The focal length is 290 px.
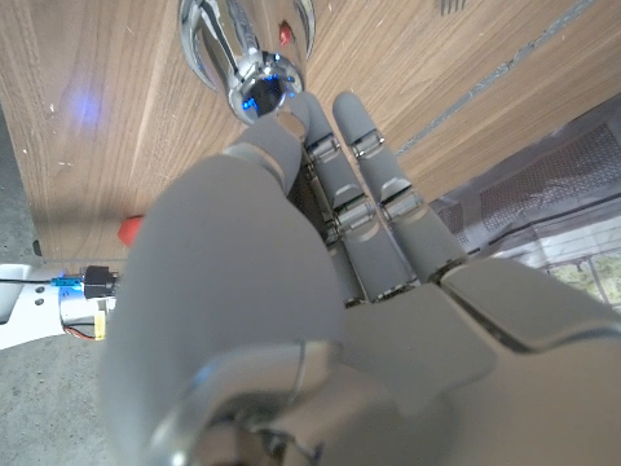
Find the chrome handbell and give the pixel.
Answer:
(245, 47)

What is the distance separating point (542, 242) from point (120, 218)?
0.701m

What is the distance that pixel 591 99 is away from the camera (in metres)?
0.461

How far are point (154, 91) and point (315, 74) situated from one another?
16.2 cm

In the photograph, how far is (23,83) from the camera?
9.82 inches

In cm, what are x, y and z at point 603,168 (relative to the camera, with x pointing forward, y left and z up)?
(44.1, -44.2, 8.8)

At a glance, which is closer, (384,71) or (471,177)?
(384,71)

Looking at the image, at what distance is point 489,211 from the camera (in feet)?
1.868

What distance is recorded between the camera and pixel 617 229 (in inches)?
16.48

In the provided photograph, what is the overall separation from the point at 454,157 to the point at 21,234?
1.023 m

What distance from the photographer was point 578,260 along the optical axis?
44.6 centimetres

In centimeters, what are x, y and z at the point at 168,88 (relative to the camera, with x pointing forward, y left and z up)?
(28.5, 14.0, 13.0)

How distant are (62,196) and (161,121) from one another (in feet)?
0.660

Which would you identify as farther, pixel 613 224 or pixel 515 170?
pixel 515 170

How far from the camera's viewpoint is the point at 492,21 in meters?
0.299

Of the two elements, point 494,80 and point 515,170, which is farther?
point 515,170

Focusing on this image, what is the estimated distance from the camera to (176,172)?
0.399 meters

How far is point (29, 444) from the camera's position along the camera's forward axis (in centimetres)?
59.5
